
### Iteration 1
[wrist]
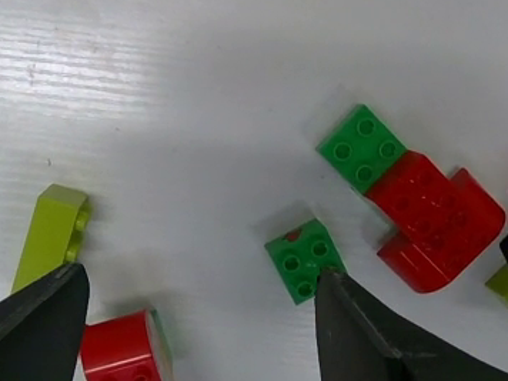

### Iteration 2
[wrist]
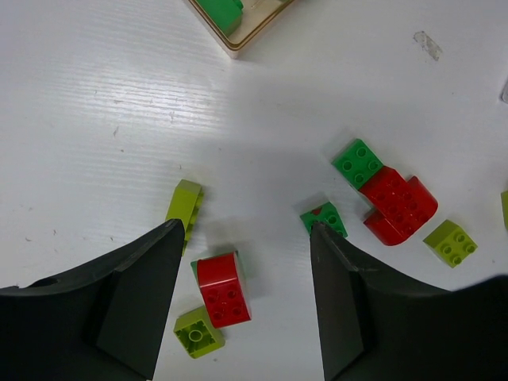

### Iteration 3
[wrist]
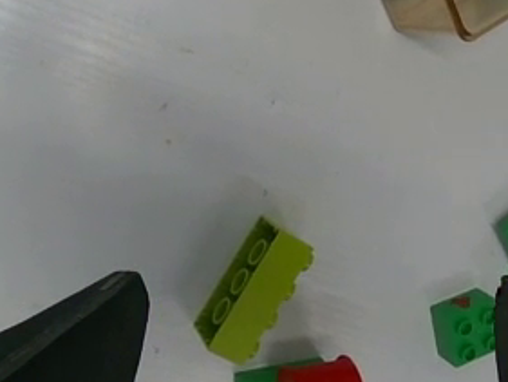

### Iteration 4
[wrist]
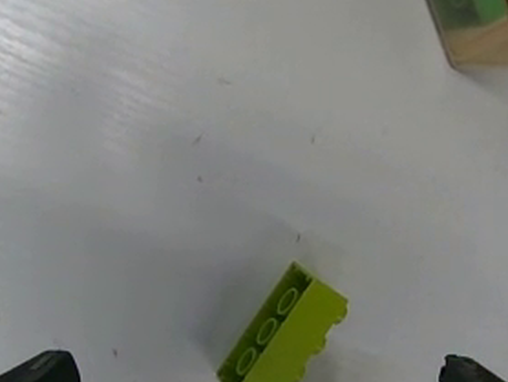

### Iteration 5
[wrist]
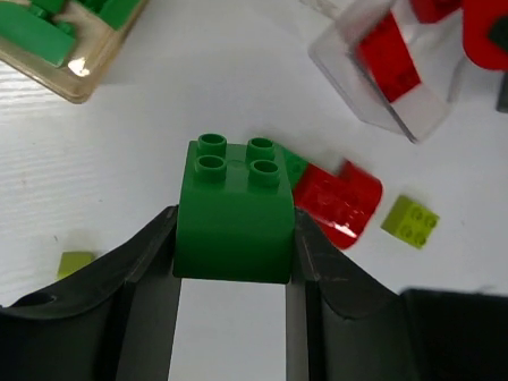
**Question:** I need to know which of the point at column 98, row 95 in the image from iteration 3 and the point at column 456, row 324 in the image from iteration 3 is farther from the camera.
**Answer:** The point at column 456, row 324 in the image from iteration 3.

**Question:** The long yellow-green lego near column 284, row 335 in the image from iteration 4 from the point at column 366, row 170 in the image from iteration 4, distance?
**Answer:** 0.085 meters.

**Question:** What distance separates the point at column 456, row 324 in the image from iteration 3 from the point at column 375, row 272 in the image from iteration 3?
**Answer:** 0.053 meters.

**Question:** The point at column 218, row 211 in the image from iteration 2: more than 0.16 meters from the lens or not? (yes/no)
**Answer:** Yes.

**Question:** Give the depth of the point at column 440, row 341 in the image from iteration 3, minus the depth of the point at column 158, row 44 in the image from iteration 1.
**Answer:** 0.112 meters.

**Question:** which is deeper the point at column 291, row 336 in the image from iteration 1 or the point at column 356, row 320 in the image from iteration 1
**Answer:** The point at column 291, row 336 in the image from iteration 1.

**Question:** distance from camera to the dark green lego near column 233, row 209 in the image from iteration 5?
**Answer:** 0.128 meters.

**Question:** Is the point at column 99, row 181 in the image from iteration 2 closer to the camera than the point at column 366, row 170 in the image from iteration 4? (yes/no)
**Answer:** Yes.

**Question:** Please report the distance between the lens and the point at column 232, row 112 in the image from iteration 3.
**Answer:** 0.333 meters.

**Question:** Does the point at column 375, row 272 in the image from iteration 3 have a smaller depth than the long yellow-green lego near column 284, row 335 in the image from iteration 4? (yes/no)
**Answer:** No.

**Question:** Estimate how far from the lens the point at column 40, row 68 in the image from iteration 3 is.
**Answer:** 0.306 meters.

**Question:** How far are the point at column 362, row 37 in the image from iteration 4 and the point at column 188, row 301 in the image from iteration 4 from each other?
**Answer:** 0.136 meters.

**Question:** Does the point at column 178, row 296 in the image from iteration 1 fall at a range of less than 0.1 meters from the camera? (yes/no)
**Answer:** No.

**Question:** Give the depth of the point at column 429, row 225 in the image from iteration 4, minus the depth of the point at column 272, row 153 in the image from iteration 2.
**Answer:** 0.059 meters.

